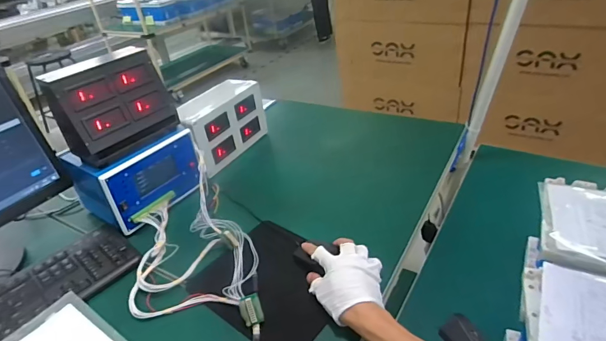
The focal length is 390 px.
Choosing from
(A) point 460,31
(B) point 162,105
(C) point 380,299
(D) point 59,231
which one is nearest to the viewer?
(C) point 380,299

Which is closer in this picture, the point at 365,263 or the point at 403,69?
the point at 365,263

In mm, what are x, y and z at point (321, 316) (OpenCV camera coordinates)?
(27, 211, 563)

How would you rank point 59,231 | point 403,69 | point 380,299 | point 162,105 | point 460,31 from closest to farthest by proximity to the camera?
point 380,299
point 162,105
point 59,231
point 460,31
point 403,69

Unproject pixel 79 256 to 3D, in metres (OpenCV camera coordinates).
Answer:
(-0.404, 0.154, 0.698)

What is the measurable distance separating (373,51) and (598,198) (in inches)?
63.54

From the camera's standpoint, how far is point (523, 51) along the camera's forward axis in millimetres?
1641

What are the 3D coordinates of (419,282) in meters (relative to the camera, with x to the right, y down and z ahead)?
(0.234, 0.226, 0.783)

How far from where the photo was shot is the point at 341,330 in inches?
21.63

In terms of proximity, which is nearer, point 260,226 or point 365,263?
point 365,263

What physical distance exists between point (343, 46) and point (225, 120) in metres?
1.390

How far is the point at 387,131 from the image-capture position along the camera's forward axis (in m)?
1.171

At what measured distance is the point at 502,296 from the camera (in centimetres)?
64.9

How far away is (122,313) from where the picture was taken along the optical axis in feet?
1.952

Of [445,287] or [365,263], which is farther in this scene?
[445,287]

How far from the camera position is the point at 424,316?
0.769 meters

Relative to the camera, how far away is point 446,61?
1842 millimetres

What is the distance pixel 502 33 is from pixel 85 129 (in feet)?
2.649

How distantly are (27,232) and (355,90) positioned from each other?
1.723 m

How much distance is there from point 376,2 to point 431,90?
1.678ft

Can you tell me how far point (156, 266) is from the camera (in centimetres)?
68.4

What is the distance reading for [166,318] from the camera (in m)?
0.591

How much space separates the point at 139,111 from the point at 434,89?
1573 millimetres
